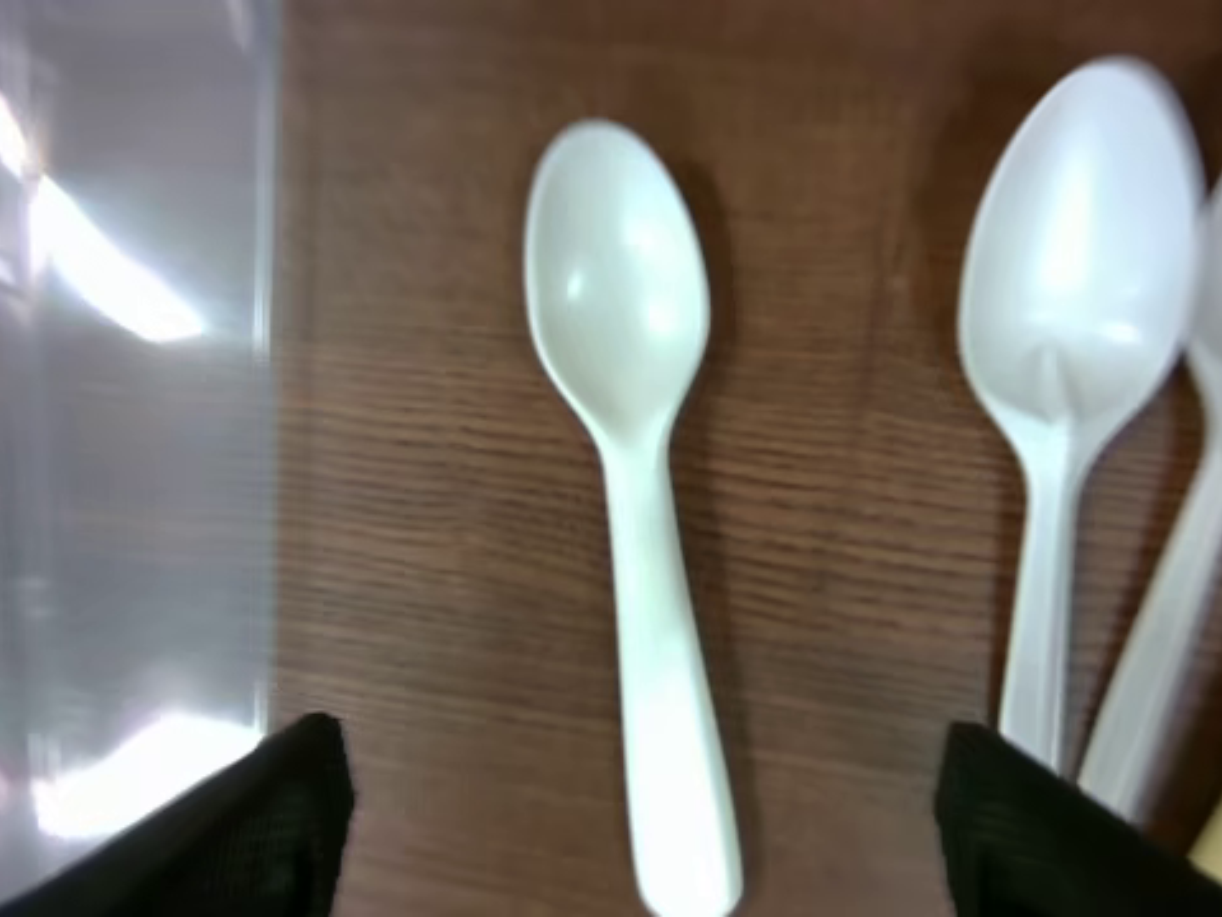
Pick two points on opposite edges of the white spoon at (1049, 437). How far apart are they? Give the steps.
Real span ≈ 12.0 cm
Edges: (1000, 711), (1119, 60)
Span in pixels = √((1119 − 1000)² + (711 − 60)²) = 662 px
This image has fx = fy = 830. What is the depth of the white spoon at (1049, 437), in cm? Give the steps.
Distance from the camera = focal length × real span / span in pixels = 830 × 12.0 / 662 = 15.0 cm
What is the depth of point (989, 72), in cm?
14.5
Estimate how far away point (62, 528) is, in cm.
18.1
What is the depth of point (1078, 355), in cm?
15.0
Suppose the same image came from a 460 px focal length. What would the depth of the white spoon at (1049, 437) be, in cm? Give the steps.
Distance from the camera = focal length × real span / span in pixels = 460 × 12.0 / 662 = 8.3 cm
